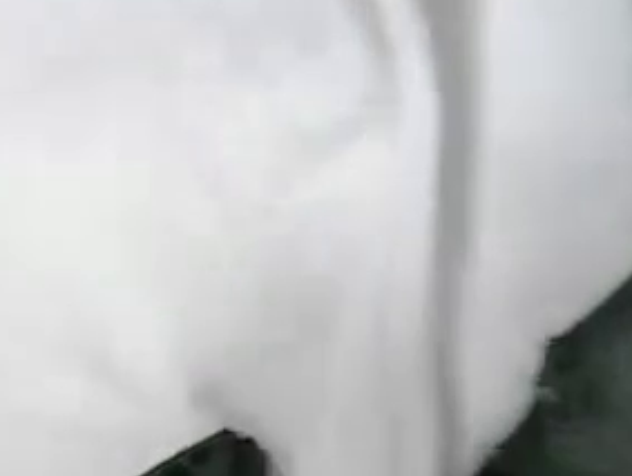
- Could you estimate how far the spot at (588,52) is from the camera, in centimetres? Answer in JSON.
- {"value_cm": 9.9}
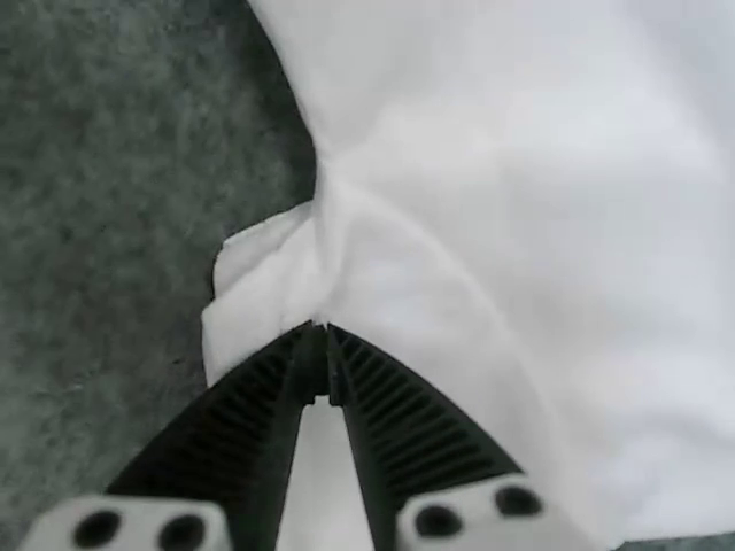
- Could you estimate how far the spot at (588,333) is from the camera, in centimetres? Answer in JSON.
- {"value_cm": 14.2}
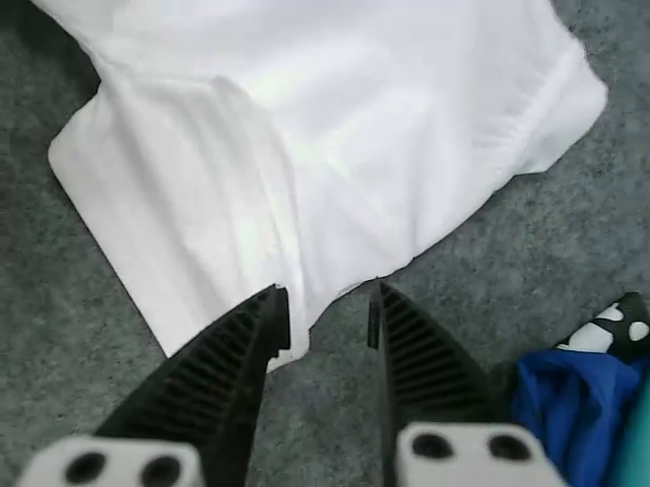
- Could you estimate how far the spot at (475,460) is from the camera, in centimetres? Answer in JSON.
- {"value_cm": 7.4}
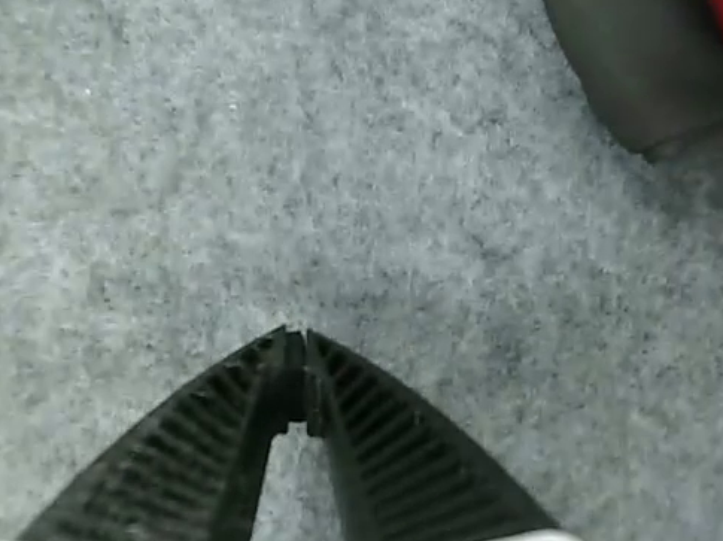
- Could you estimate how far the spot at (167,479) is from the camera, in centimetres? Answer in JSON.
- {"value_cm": 9.3}
